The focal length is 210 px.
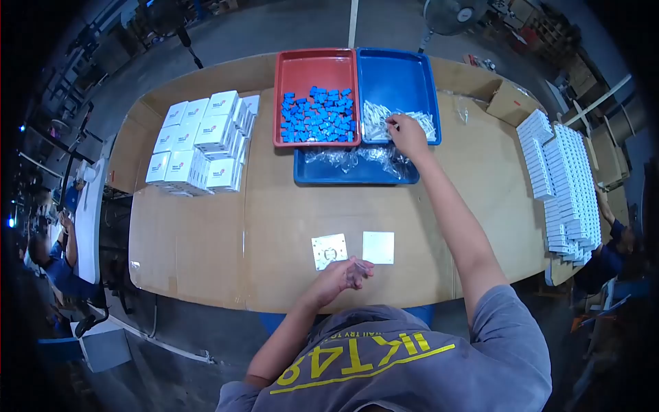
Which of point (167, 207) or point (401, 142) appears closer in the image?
point (401, 142)

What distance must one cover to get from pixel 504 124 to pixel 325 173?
0.81 m

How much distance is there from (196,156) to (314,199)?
354mm

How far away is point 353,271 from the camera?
1.628 ft

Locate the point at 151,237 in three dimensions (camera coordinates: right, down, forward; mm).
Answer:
(-663, 94, 544)

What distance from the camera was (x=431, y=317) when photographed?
0.56 metres

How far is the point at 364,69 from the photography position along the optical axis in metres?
0.53

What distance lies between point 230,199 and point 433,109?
670mm

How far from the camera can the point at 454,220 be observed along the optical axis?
35.6 cm

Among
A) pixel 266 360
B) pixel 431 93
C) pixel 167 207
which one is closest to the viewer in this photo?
pixel 266 360

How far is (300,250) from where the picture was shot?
0.56m

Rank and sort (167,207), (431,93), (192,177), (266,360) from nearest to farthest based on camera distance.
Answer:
(266,360) → (192,177) → (431,93) → (167,207)

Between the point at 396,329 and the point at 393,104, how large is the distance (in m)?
0.58

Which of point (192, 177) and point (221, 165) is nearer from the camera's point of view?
point (192, 177)

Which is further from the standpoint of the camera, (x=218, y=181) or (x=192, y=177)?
(x=218, y=181)

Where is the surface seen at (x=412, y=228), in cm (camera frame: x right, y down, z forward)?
(22.0, 4.9, 57.2)

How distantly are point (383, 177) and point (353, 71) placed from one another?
12.97 inches

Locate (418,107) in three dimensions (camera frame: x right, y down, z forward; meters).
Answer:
(0.254, -0.317, 0.553)

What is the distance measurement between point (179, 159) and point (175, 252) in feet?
1.04

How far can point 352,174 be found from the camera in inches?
23.25

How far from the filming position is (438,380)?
0.532 feet

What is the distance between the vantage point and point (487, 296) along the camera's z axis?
0.25 metres

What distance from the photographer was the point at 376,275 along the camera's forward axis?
53.8 centimetres
